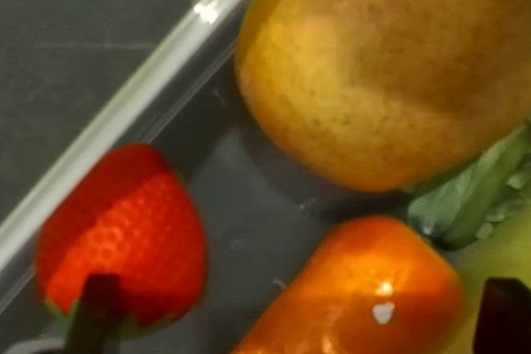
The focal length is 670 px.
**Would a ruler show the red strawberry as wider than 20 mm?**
Yes.

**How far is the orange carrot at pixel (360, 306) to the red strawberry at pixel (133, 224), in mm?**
About 62 mm.

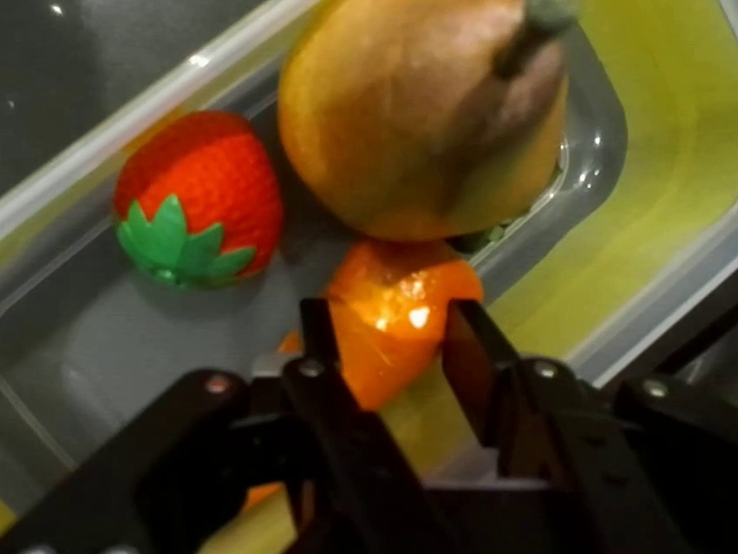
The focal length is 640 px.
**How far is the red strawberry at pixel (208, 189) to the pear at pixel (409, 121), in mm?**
About 49 mm.

